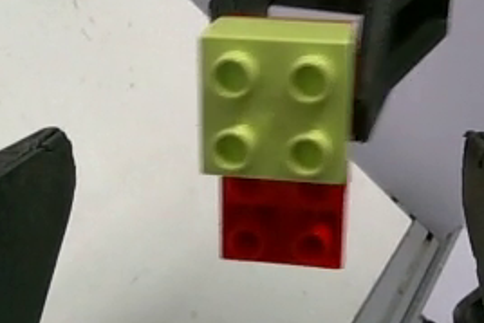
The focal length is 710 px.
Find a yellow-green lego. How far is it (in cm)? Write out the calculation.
Pixel: (277, 78)
Endpoints: (202, 95), (351, 103)
Apparent size = sqrt((351 - 202)^2 + (103 - 95)^2) = 149 px
True size: about 3.1 cm
Depth = focal length * true size / apparent size = 710 * 3.1 / 149 = 14.8 cm
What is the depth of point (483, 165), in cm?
13.1
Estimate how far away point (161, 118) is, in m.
0.673
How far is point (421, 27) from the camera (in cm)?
22.6
